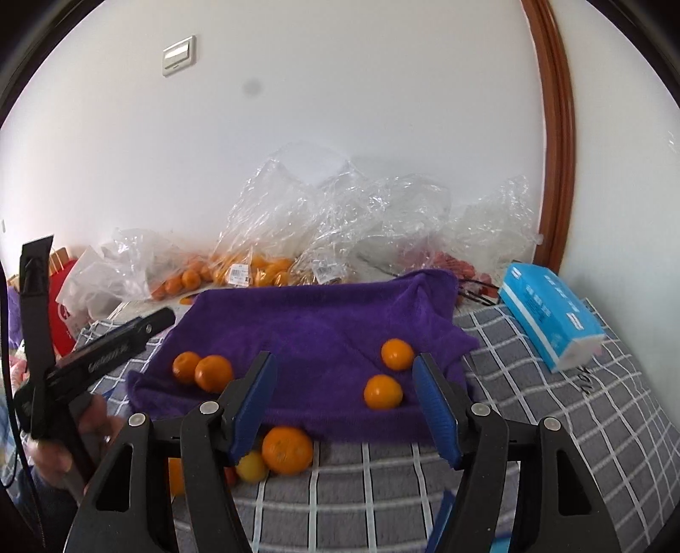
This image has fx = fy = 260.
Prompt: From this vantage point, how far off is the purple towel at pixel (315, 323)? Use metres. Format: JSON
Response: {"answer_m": 0.339}

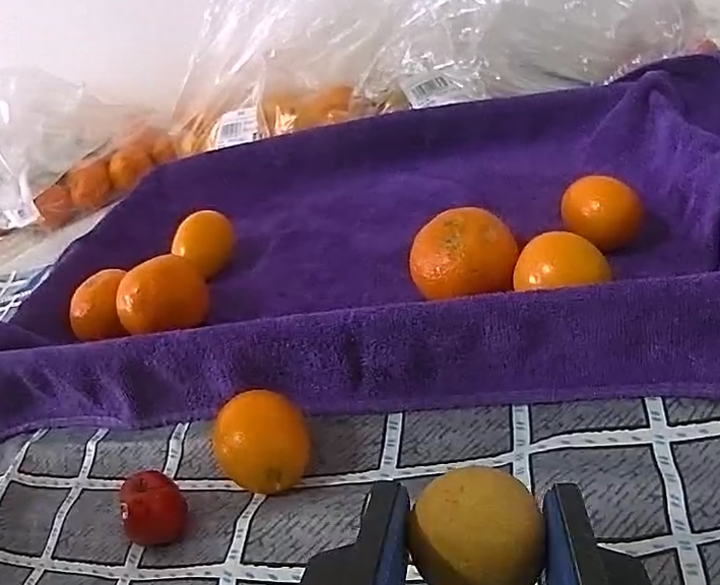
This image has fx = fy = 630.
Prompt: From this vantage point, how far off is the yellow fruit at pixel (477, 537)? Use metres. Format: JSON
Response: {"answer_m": 0.097}

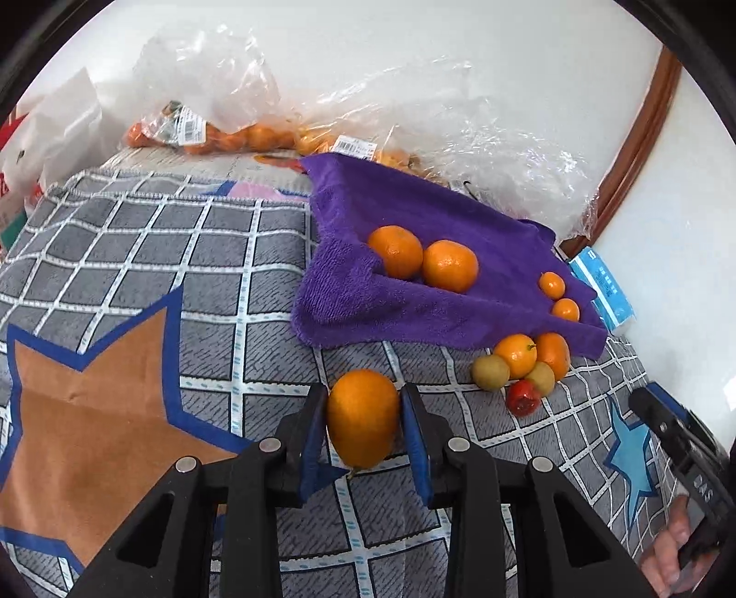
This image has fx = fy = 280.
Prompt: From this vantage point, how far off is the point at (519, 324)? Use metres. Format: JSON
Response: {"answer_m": 0.182}

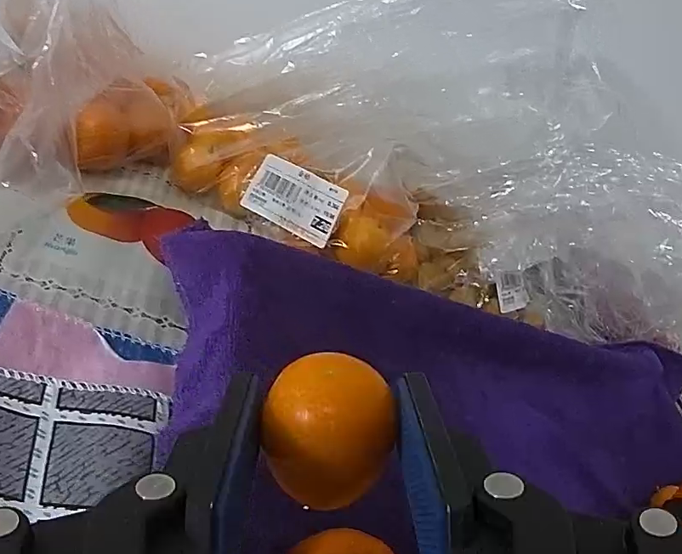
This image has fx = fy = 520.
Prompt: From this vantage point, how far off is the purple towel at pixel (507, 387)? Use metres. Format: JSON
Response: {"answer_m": 0.293}

